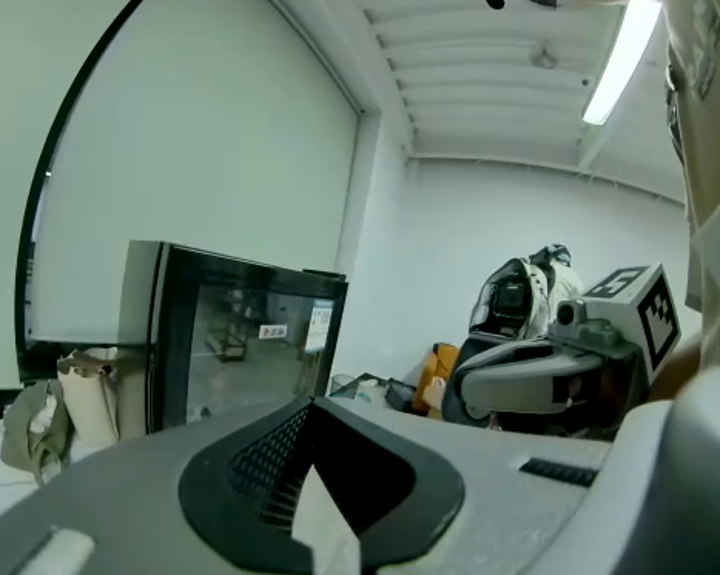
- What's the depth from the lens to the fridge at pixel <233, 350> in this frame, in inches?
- About 11.8 inches.
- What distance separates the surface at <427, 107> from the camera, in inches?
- I'd say 77.6 inches.
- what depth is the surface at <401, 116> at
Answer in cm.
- Its depth is about 205.7 centimeters.
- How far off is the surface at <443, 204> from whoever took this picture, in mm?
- It's about 2483 millimeters away.
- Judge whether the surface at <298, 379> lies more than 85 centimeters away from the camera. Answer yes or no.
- no
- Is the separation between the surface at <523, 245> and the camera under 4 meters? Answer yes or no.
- yes
